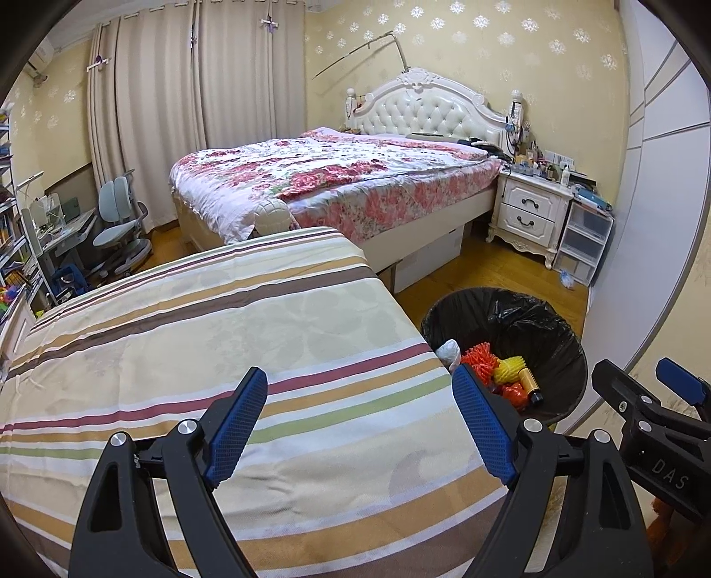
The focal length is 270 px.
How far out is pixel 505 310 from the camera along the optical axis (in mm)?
431

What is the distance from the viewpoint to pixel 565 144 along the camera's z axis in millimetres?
1330

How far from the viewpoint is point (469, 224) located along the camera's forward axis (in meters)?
1.751

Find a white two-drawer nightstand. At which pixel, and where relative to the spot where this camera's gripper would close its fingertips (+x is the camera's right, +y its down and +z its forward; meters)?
(531, 211), offset (1.127, -0.603, 1.326)

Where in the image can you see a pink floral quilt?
(338, 178)

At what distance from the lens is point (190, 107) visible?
5.810ft

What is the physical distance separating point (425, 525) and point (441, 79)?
2621 mm

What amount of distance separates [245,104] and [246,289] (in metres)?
2.958

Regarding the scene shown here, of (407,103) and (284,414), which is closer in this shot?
(284,414)

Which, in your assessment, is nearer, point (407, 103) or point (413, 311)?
point (413, 311)

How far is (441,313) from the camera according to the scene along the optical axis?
0.411m

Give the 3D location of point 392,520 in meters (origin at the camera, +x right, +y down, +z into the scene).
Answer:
(0.021, 0.141, 0.131)

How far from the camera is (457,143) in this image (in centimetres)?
156.3

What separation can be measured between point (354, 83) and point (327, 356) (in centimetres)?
322.9

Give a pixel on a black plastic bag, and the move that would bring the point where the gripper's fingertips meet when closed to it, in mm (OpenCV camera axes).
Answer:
(556,338), offset (330, 32, 236)

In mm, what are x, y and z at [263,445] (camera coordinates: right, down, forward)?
(-71, 109, 172)

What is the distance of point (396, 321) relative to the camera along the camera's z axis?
0.927ft

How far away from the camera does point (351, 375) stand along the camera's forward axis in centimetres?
22.8

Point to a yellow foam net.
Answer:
(511, 371)

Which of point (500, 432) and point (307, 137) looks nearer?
point (500, 432)

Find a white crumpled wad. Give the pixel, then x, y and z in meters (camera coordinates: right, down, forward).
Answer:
[448, 350], at (0.133, 0.077, 0.389)

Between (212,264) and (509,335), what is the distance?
51.4 cm

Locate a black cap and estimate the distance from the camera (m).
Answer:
[536, 398], 0.330 m
